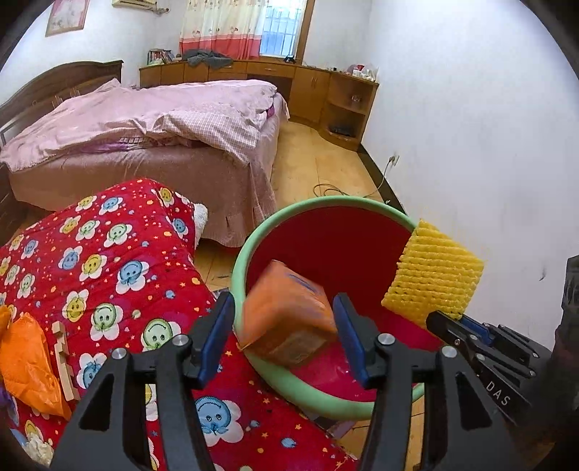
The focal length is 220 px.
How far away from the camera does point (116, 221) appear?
217 millimetres

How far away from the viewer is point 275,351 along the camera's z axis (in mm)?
112

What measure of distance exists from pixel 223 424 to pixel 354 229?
263 millimetres

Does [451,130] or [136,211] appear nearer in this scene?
[136,211]

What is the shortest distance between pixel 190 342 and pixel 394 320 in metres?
0.311

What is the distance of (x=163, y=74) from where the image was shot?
210.3 cm

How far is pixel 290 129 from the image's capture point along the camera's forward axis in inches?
92.43

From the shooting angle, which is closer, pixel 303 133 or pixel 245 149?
pixel 245 149

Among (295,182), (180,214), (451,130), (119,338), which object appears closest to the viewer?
(119,338)

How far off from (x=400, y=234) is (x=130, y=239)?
0.326 metres

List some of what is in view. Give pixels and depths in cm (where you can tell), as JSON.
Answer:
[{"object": "quilt", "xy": [109, 261], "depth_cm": 17.5}, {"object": "orange plastic bag", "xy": [25, 362]}, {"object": "orange box", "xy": [286, 319], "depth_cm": 10.1}]

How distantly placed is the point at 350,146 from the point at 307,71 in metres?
1.128

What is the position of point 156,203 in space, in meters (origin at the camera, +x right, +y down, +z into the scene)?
(-0.173, -0.049, 0.257)

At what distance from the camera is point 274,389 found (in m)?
0.127

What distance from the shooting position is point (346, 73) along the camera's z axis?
215.2 centimetres

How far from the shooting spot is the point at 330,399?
11.6 cm

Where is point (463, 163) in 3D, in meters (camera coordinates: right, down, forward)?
(0.799, -0.343, 0.730)

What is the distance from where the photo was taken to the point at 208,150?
2.001ft
